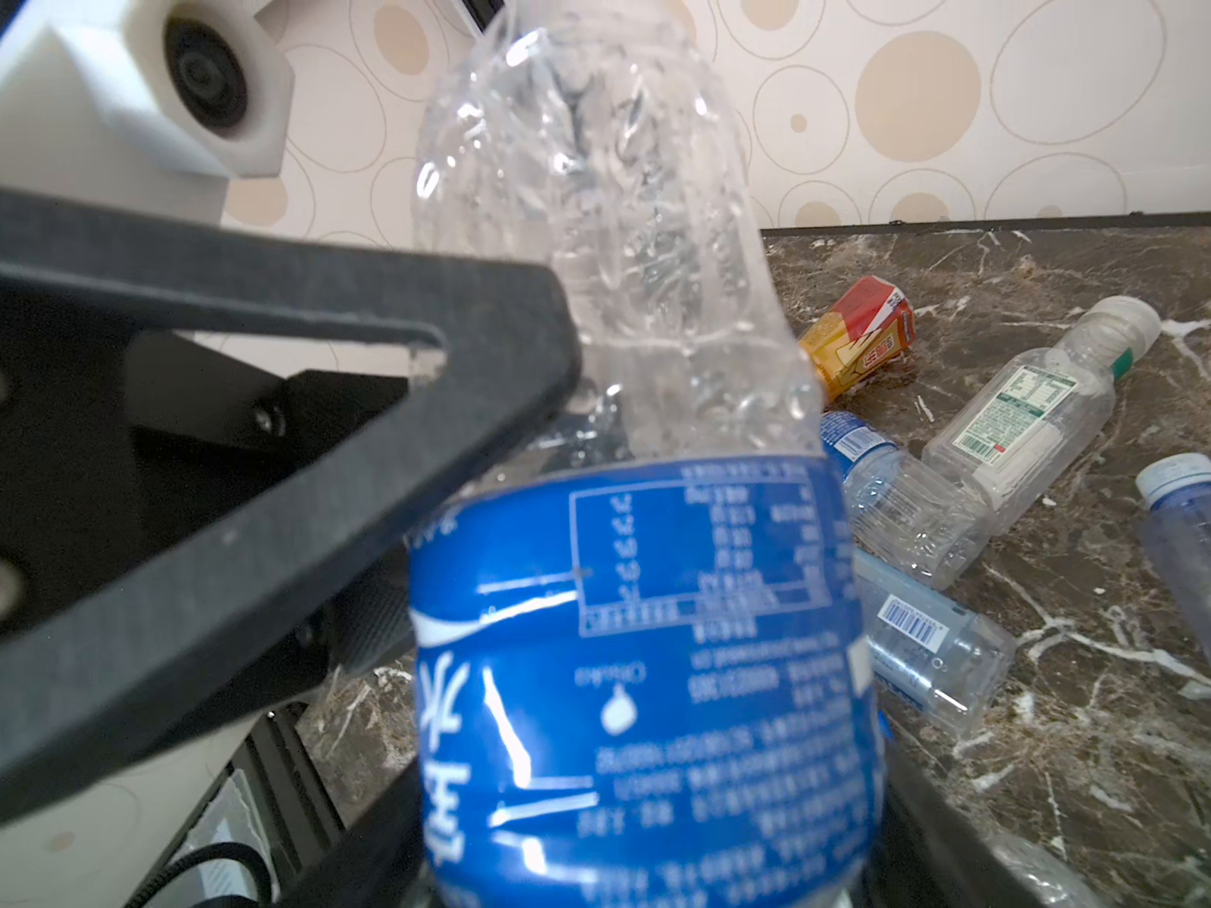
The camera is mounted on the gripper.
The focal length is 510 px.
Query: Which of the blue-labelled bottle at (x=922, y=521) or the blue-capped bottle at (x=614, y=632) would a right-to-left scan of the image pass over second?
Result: the blue-capped bottle
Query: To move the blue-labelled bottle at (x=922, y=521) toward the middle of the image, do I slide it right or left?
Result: left
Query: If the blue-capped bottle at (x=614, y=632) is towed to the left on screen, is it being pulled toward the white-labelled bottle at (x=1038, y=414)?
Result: no
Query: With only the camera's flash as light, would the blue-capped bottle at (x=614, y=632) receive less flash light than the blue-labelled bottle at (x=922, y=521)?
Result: no
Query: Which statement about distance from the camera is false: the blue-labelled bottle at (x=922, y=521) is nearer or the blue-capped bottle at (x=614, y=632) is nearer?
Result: the blue-labelled bottle is nearer
